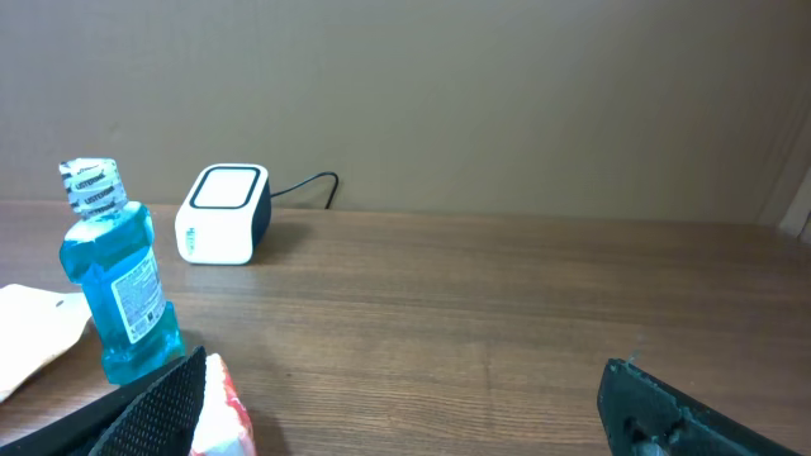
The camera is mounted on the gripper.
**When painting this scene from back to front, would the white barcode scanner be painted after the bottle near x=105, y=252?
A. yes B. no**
B. no

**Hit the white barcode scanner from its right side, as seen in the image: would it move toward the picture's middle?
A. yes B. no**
B. no

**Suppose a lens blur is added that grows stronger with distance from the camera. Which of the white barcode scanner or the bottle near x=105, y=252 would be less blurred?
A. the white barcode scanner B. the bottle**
B. the bottle

